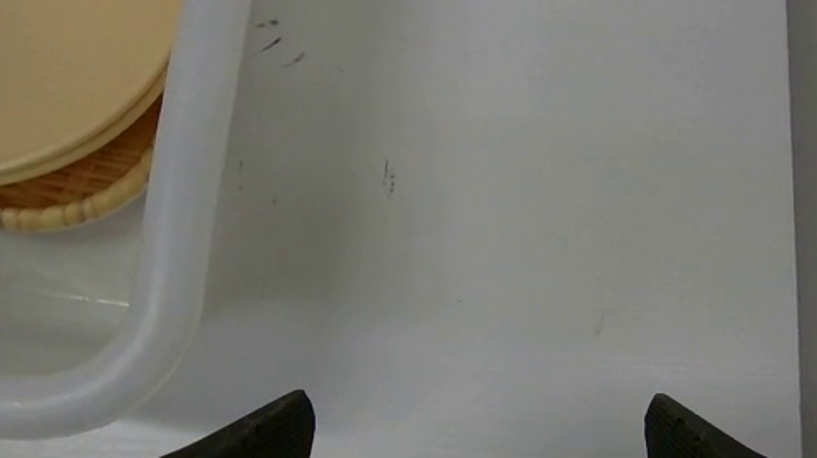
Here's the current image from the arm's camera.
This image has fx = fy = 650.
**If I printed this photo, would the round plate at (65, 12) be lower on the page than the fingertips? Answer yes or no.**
no

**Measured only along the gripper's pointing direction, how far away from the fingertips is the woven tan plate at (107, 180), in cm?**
14 cm

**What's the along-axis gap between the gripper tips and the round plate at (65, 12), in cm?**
19 cm

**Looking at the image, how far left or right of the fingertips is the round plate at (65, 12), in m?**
left 0.18 m

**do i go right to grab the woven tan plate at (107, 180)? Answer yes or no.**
no

